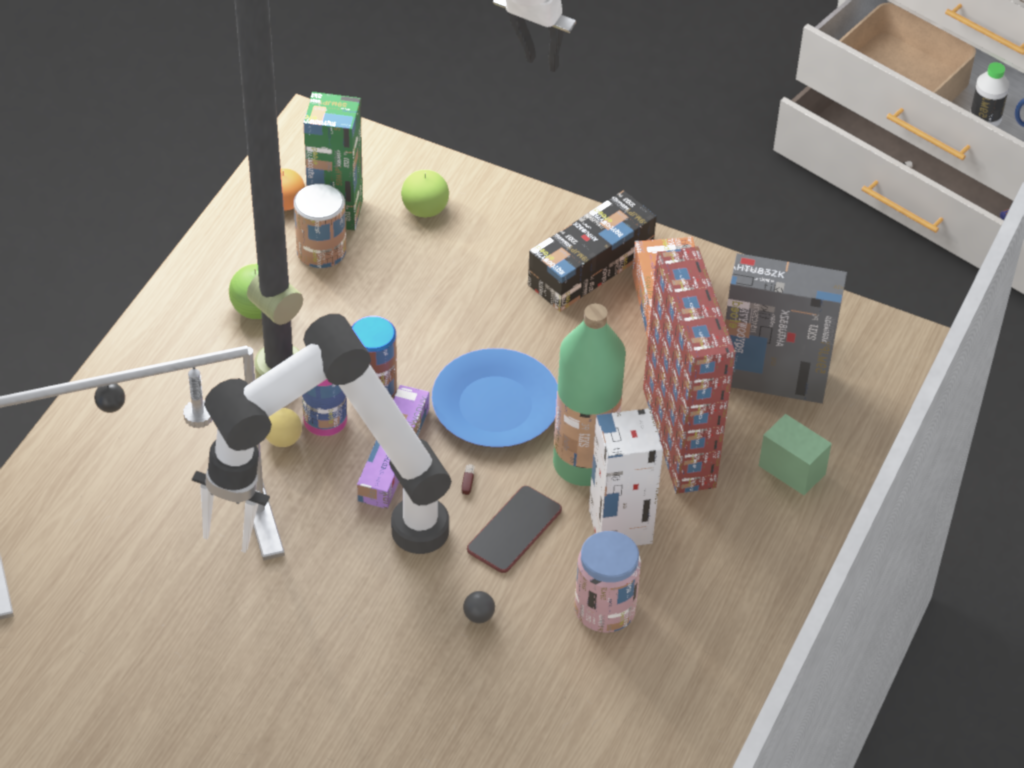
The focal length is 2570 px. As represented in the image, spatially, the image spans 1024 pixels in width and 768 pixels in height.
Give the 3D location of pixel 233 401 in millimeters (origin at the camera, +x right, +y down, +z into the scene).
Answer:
(-334, 21, 3075)

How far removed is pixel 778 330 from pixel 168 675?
96.3 cm

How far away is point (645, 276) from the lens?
371.8 centimetres

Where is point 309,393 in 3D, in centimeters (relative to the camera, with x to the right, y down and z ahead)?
(-27.9, 1.3, 353.8)

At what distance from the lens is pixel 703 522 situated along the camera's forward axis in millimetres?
3518

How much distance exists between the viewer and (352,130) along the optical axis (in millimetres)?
3702

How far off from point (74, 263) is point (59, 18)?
67.3cm

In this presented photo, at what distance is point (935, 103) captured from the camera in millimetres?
4592

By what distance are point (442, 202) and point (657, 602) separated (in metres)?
0.763

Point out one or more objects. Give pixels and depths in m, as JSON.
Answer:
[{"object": "ball", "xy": [110, 398], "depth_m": 3.218}, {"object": "block", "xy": [794, 454], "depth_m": 3.512}]

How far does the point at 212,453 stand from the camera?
314.5cm

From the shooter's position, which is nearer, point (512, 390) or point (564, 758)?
point (564, 758)

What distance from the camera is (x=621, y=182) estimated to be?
485.3 cm

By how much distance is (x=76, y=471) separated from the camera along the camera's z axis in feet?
11.636

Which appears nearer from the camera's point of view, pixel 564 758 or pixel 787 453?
pixel 564 758

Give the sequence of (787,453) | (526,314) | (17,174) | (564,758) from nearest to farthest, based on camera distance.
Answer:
(564,758), (787,453), (526,314), (17,174)

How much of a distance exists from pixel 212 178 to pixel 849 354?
1.566 meters

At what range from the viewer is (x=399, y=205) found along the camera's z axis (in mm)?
3896
